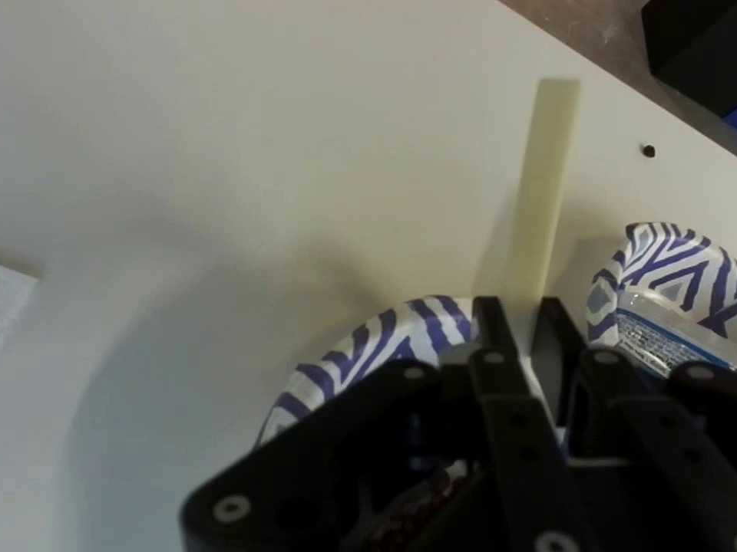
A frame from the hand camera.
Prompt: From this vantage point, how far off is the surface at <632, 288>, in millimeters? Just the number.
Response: 288

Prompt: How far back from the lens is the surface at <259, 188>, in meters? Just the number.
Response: 0.219

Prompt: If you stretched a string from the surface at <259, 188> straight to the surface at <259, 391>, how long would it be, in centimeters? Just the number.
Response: 7.8

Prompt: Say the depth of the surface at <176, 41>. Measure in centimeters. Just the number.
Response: 23.0

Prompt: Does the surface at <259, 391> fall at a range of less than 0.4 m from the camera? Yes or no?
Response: Yes.

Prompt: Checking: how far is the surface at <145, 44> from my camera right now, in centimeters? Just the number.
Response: 22.4

